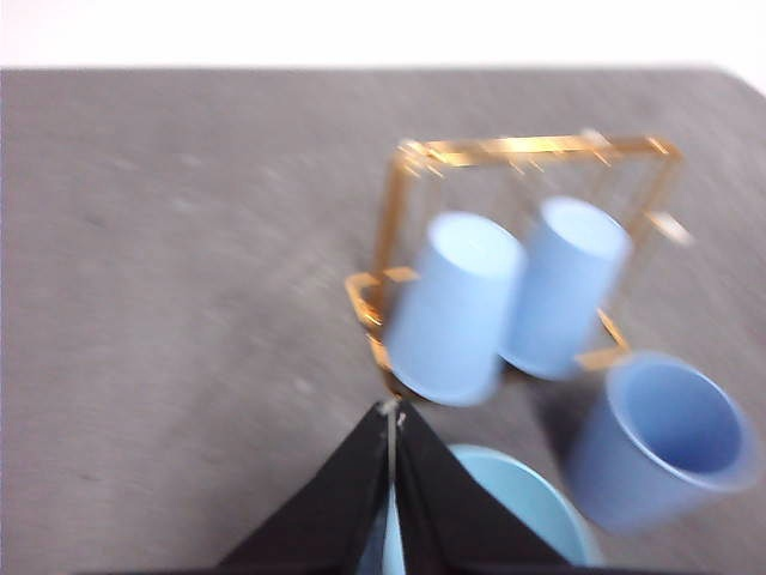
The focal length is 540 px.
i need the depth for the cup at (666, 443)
Roughly 385 millimetres.
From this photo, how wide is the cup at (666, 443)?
About 122 millimetres, judging by the image.
